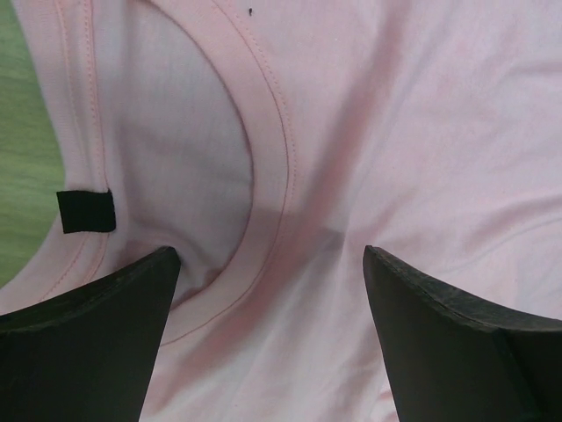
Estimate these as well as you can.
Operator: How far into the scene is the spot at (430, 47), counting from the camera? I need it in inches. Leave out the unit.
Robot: 6.2
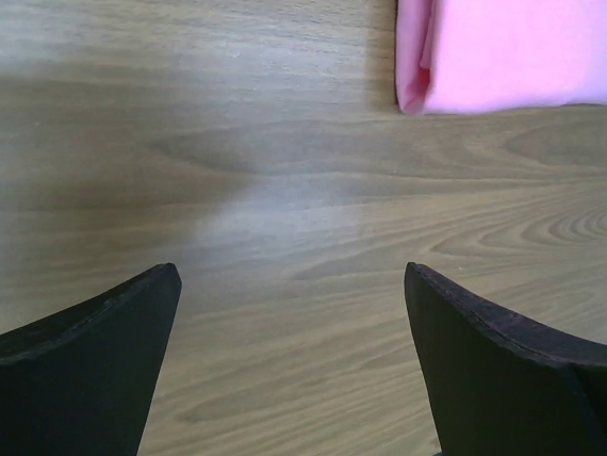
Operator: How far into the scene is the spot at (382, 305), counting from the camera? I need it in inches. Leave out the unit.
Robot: 10.1
